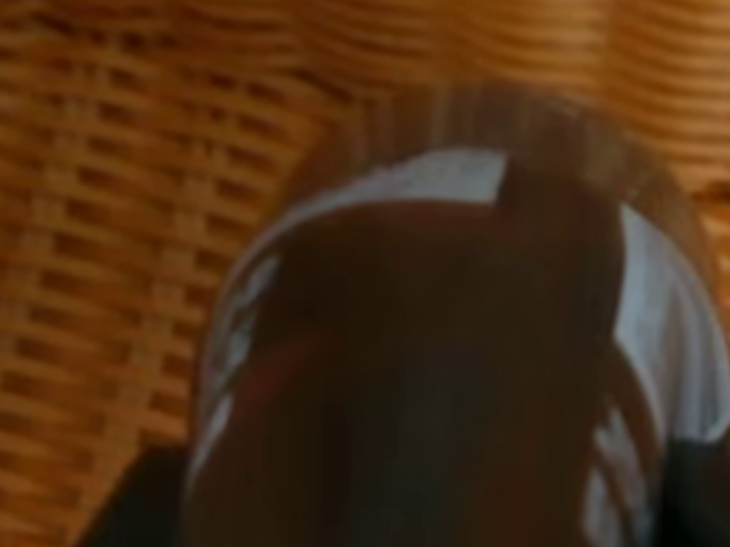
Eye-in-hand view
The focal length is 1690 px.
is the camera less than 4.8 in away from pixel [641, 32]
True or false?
False.

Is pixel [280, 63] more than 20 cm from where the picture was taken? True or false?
True.

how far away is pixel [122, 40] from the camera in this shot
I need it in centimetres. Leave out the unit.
27.4

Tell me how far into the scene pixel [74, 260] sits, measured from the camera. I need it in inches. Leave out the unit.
10.5

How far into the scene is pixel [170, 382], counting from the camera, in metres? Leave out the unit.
0.260

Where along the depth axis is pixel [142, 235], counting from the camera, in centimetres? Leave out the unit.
26.5

